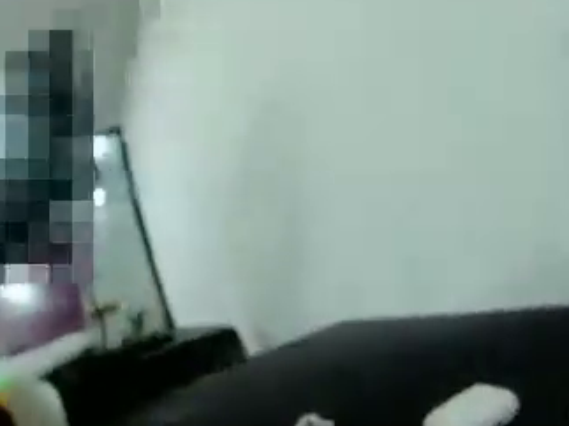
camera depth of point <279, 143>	0.802 m
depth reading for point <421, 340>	0.410 m
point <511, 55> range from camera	0.346 m
